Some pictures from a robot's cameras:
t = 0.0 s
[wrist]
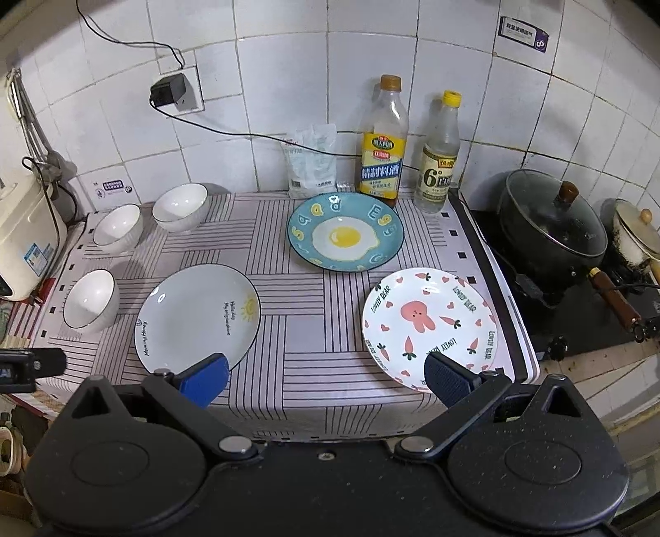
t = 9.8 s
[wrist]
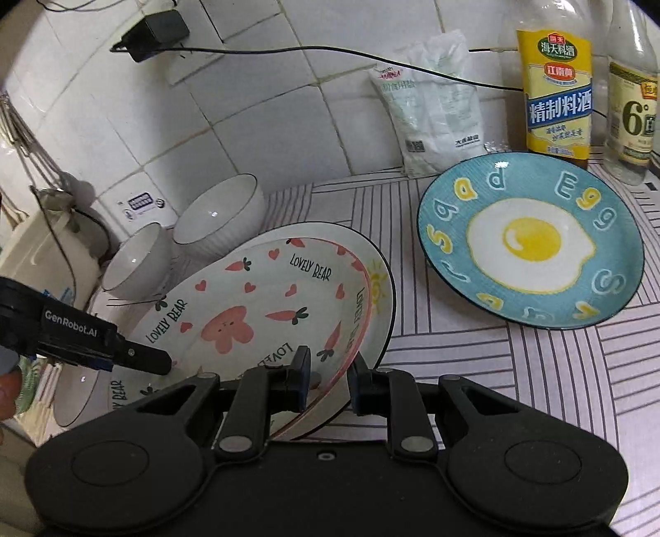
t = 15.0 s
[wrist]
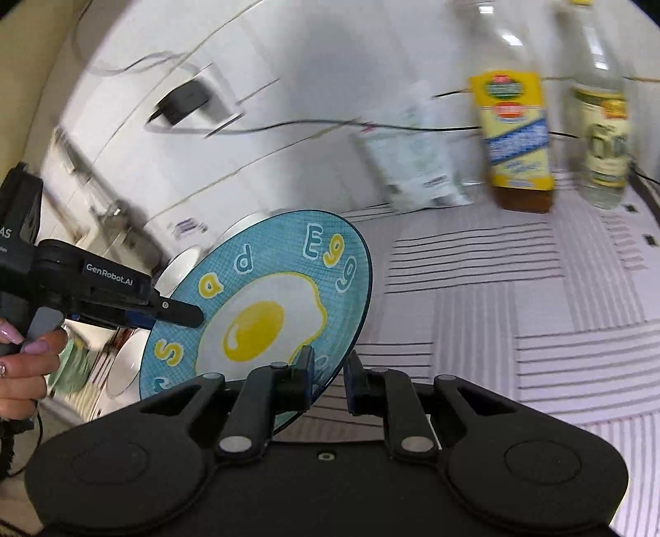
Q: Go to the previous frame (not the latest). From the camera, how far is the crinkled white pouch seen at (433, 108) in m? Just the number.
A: 0.242
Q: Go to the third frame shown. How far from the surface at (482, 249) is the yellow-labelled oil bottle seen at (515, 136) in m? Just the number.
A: 0.119
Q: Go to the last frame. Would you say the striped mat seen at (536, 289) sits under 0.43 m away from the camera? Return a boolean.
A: true
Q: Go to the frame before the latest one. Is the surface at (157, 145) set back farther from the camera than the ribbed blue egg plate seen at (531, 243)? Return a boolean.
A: true
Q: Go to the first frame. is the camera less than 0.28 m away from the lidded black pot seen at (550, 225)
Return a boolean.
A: false
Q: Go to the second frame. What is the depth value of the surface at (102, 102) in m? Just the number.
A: 0.298
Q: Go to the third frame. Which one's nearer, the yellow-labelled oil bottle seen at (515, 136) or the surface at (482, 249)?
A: yellow-labelled oil bottle seen at (515, 136)
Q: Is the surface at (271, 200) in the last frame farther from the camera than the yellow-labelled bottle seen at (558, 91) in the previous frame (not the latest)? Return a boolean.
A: true
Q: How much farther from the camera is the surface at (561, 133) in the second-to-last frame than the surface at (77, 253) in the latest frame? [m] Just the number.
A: 0.053
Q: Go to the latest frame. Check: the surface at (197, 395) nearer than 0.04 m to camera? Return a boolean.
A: false
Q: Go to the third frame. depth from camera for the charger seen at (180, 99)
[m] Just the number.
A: 0.303
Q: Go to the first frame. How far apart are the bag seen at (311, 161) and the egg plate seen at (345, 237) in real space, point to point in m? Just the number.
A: 0.151
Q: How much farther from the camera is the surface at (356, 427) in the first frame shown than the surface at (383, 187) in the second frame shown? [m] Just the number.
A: 0.098
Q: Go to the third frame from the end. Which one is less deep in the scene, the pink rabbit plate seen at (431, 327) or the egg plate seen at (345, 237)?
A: pink rabbit plate
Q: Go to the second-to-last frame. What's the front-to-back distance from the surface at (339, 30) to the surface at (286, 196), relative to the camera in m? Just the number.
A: 0.151
